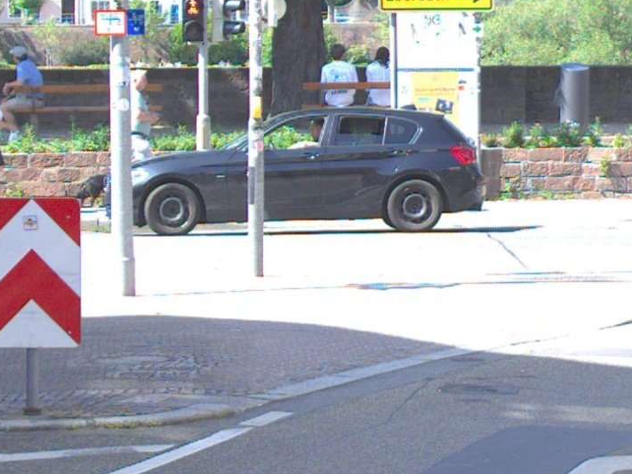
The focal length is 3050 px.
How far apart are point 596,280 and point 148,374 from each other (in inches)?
327

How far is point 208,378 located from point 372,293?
596 cm

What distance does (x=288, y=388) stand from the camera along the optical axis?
56.0 ft

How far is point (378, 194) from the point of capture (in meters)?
33.8

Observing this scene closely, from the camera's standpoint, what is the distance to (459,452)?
14.3 meters

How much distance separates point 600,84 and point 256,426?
88.2 feet

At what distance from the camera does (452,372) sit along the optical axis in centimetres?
1837

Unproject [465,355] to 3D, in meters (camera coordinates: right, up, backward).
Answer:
(0.94, -0.74, -19.14)

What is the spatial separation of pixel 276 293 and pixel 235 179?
400 inches

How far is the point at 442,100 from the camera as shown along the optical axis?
131 feet

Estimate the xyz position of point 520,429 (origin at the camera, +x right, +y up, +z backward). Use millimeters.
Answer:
(1027, -965, -15329)

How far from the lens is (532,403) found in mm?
16472

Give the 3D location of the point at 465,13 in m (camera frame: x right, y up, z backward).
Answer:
(1.95, 2.90, -39.75)

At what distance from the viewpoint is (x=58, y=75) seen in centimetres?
4156

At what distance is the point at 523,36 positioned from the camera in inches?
1551

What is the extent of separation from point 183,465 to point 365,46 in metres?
28.4

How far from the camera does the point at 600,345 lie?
2004cm
